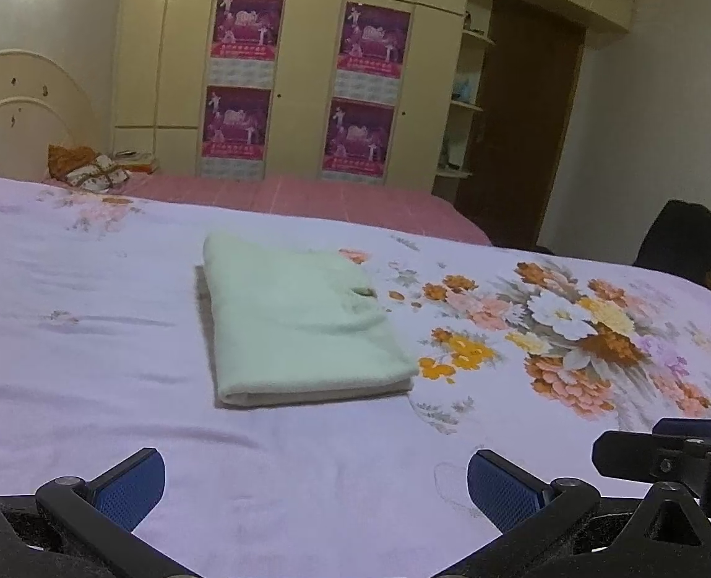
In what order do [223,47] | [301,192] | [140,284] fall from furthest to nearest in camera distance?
1. [223,47]
2. [301,192]
3. [140,284]

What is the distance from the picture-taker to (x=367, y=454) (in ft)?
1.149

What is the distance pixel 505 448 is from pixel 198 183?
84.78 inches

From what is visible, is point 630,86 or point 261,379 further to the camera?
point 630,86

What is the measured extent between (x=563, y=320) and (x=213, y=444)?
0.547 m

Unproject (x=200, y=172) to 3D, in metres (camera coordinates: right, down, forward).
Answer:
(-0.939, -0.734, 2.696)

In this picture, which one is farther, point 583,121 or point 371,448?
point 583,121

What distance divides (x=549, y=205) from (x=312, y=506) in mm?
3896

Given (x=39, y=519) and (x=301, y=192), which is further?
(x=301, y=192)

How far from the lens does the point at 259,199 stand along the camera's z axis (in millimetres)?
1861

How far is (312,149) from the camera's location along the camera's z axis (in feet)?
9.014

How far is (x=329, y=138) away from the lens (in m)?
2.737

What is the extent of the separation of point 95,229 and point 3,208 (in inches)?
7.52

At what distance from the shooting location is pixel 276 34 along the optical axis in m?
2.384

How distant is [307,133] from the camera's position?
2702 millimetres

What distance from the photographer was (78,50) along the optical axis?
1.789 m

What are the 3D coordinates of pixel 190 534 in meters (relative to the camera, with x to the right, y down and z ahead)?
(-0.102, 0.153, 0.248)

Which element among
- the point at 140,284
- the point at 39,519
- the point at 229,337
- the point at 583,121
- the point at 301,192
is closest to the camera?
the point at 39,519

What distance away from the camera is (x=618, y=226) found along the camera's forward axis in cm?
293.0

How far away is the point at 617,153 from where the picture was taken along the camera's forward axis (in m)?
2.903

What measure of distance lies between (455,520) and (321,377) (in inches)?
6.57

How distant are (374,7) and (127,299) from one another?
8.332 ft

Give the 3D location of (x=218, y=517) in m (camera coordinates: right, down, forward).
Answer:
(-0.088, 0.148, 0.266)
